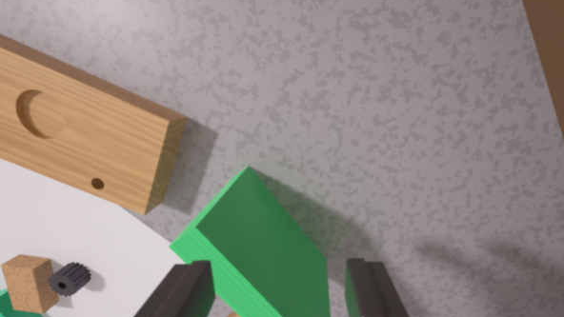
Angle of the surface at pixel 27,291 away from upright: 90°
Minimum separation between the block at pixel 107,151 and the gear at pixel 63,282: 11.9 cm
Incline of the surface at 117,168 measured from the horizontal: 0°
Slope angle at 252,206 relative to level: 90°
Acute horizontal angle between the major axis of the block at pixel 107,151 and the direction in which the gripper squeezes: 25°
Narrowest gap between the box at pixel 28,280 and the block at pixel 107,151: 12.7 cm
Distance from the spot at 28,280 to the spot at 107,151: 20.2 cm
